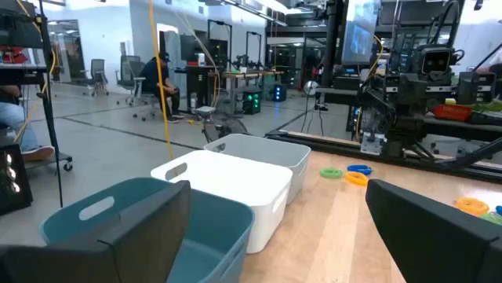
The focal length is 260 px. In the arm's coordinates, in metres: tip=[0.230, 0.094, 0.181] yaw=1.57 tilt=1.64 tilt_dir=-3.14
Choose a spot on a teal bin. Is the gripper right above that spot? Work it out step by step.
Teal bin: pixel (212, 254)
Where the gripper would land: below the picture
Offset right in the picture ≈ -0.058 m
Offset up in the picture ≈ 0.179 m
Picture right, in the arm's axes = (cos(yaw), sin(yaw)) = (cos(1.57), sin(1.57)) = (0.001, 1.000)
Picture up, in the arm's axes = (-sin(yaw), cos(yaw)) = (-1.000, 0.001)
Move = offset right * picture right + offset up * picture up = -0.058 * (0.001, 1.000) + 0.179 * (-1.000, 0.001) = (-0.179, -0.058) m
New position = tip + move = (0.230, 0.094) + (-0.179, -0.058) = (0.051, 0.036) m
Distance to move = sqrt((-0.179)^2 + (-0.058)^2) = 0.188 m
Lined up (within 0.02 m)? 0.188 >= 0.02, so no
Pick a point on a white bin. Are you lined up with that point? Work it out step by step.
White bin: pixel (249, 181)
Where the gripper would land: below the picture
Offset right in the picture ≈ -0.012 m
Offset up in the picture ≈ 0.315 m
Picture right, in the arm's axes = (cos(yaw), sin(yaw)) = (cos(1.57), sin(1.57)) = (0.001, 1.000)
Picture up, in the arm's axes = (-sin(yaw), cos(yaw)) = (-1.000, 0.001)
Move = offset right * picture right + offset up * picture up = -0.012 * (0.001, 1.000) + 0.315 * (-1.000, 0.001) = (-0.315, -0.012) m
New position = tip + move = (0.230, 0.094) + (-0.315, -0.012) = (-0.085, 0.082) m
Distance to move = sqrt((-0.315)^2 + (-0.012)^2) = 0.315 m
Lined up (within 0.02 m)? 0.315 >= 0.02, so no
